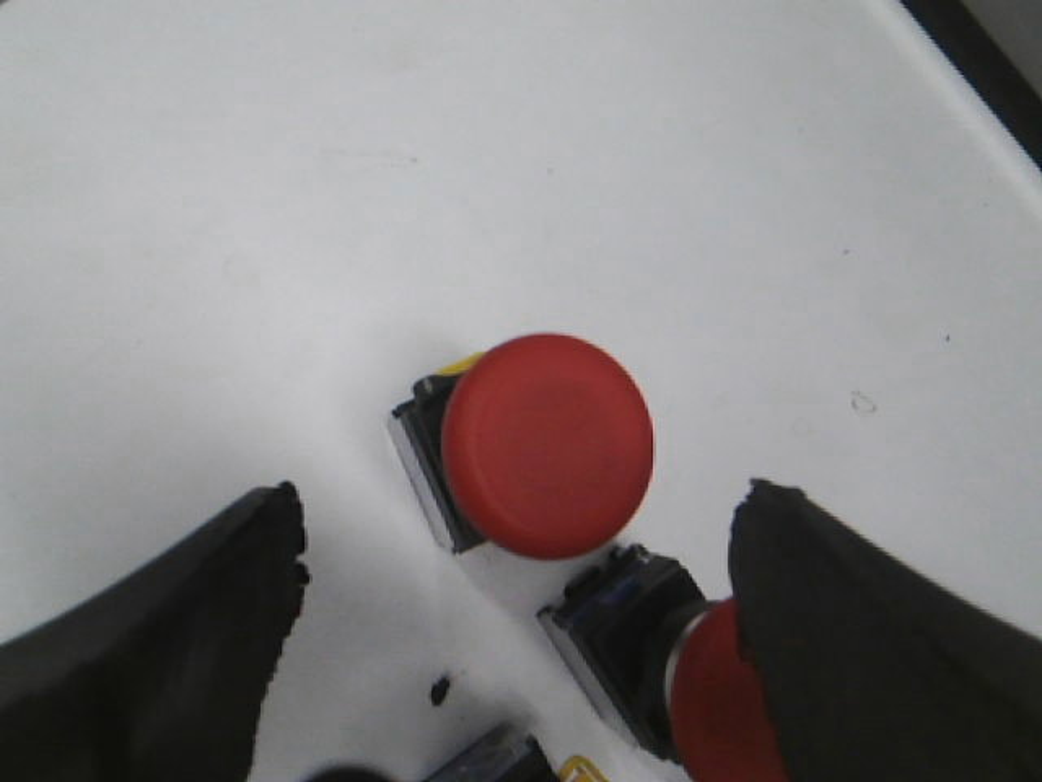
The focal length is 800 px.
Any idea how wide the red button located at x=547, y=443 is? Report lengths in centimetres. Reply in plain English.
Just about 3.8 cm.
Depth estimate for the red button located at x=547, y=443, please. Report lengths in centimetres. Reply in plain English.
I'd say 13.8 cm.
